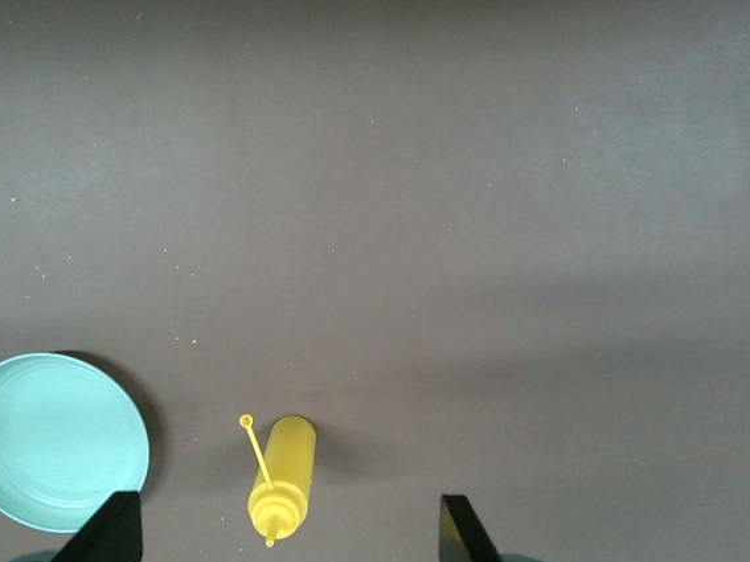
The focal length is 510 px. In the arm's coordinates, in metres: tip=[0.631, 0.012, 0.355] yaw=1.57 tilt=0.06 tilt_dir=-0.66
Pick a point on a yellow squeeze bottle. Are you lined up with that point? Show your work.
Yellow squeeze bottle: at (278, 503)
Spot straight below the gripper: (329, 320)
Gap right in the image ≈ -0.036 m
Gap up in the image ≈ -0.116 m
Image right, in the arm's axes = (cos(yaw), sin(yaw)) = (cos(1.57), sin(1.57)) = (0.001, 1.000)
Image up, in the arm's axes = (-sin(yaw), cos(yaw)) = (-1.000, 0.001)
Move = gap right × image right + gap up × image up = -0.036 × (0.001, 1.000) + (-0.116) × (-1.000, 0.001) = (0.116, -0.036) m
Goal = tip + move = (0.631, 0.012) + (0.116, -0.036) = (0.747, -0.024) m
Length of the move = √(0.116² + (-0.036)²) = 0.121 m
Lined up (within 0.02 m)? 0.121 ≥ 0.02, so no
